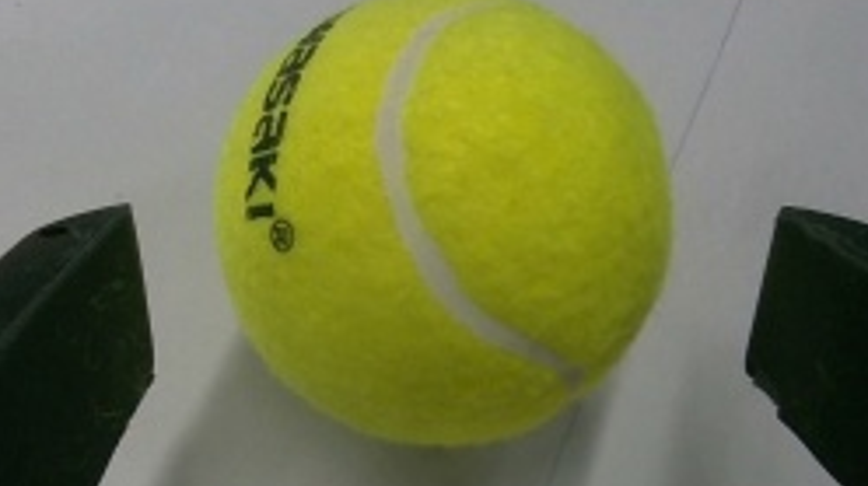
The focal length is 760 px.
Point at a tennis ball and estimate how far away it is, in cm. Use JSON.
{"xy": [446, 183], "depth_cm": 8.5}
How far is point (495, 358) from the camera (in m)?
0.09
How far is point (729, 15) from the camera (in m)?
0.21
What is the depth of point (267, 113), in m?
0.10
